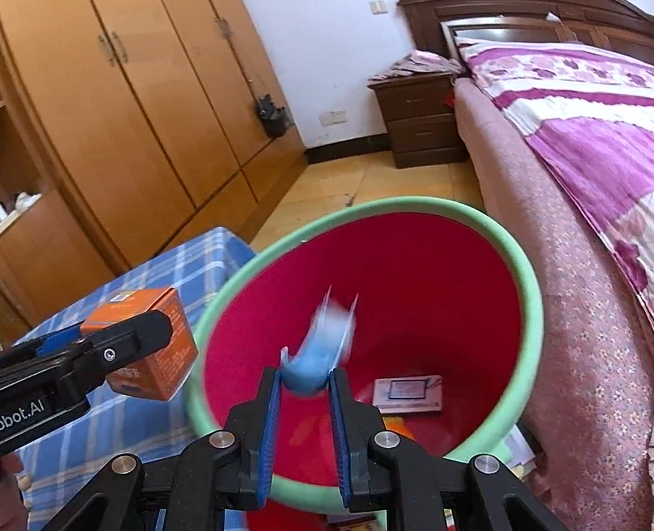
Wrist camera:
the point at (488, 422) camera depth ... 127 millimeters
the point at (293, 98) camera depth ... 1999 millimeters
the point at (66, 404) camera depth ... 69 millimeters
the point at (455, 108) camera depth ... 1413 millimeters
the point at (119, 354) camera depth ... 109 millimeters
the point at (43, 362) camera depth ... 69 millimeters
